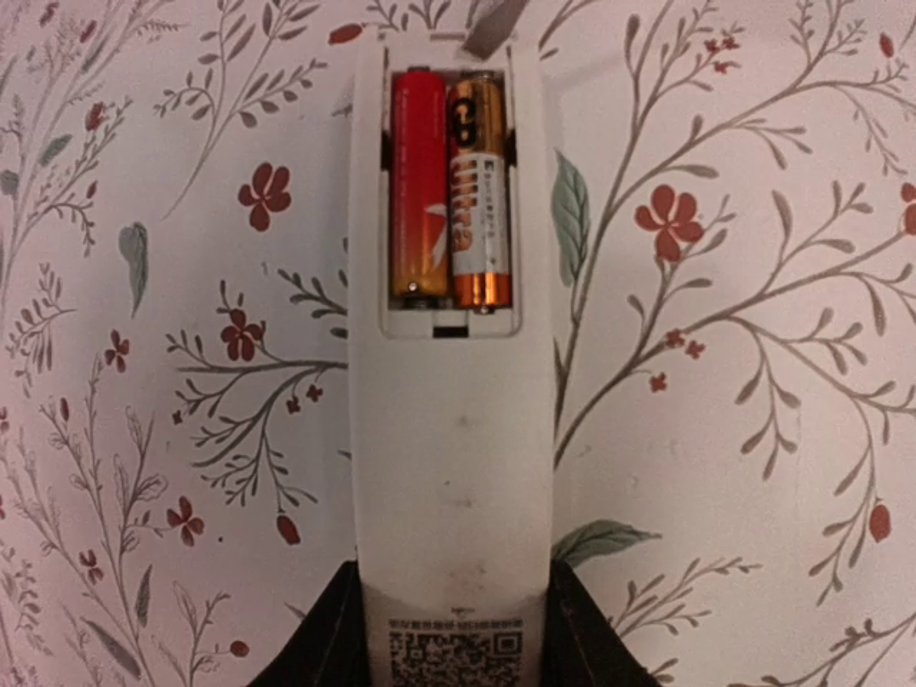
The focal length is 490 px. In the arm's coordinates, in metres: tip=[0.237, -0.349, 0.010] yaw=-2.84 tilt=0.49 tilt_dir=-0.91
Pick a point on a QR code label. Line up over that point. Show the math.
QR code label: at (444, 664)
Where the gripper would land: (462, 566)
Offset right in the image ~ 0.000 m
Offset up in the image ~ -0.013 m
Image right, in the arm's axes = (cos(yaw), sin(yaw)) = (cos(-2.84), sin(-2.84)) = (-0.955, -0.297)
Image up, in the arm's axes = (-sin(yaw), cos(yaw)) = (0.297, -0.955)
Move = offset right * image right + offset up * image up = 0.000 * (-0.955, -0.297) + (-0.013) * (0.297, -0.955) = (-0.004, 0.012) m
New position = tip + move = (0.237, -0.349) + (-0.004, 0.012) = (0.233, -0.337) m
Length of the move = sqrt((-0.004)**2 + 0.012**2) = 0.013 m
Lined up before moving (within 0.02 m)? 0.013 < 0.02, so yes
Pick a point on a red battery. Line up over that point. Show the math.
Red battery: at (418, 108)
Where the gripper would land: (462, 566)
Offset right in the image ~ -0.004 m
Offset up in the image ~ 0.092 m
Image right, in the arm's axes = (cos(yaw), sin(yaw)) = (cos(-2.84), sin(-2.84)) = (-0.955, -0.297)
Image up, in the arm's axes = (-sin(yaw), cos(yaw)) = (0.297, -0.955)
Move = offset right * image right + offset up * image up = -0.004 * (-0.955, -0.297) + 0.092 * (0.297, -0.955) = (0.031, -0.087) m
New position = tip + move = (0.237, -0.349) + (0.031, -0.087) = (0.268, -0.436) m
Length of the move = sqrt(0.031**2 + (-0.087)**2) = 0.092 m
Lined up before moving (within 0.02 m)? 0.092 >= 0.02, so no
